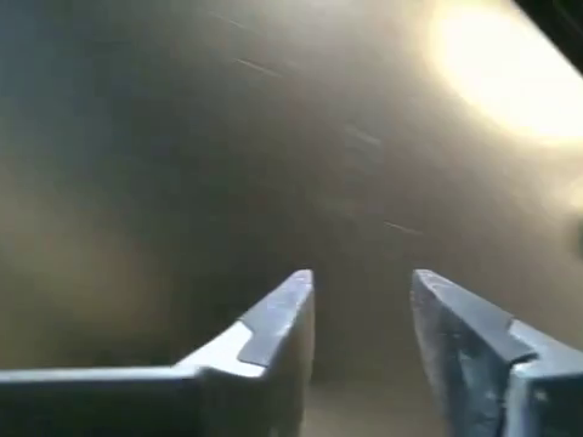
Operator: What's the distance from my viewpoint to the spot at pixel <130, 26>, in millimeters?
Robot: Around 164 mm
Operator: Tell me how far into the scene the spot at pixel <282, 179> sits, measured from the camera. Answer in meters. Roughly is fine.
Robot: Around 0.16 m
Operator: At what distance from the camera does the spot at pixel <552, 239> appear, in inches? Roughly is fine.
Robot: Around 8 in
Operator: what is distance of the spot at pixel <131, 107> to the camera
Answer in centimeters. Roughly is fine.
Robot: Around 16 cm
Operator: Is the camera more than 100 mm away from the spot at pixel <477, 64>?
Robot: Yes
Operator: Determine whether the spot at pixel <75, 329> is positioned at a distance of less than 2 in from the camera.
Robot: No
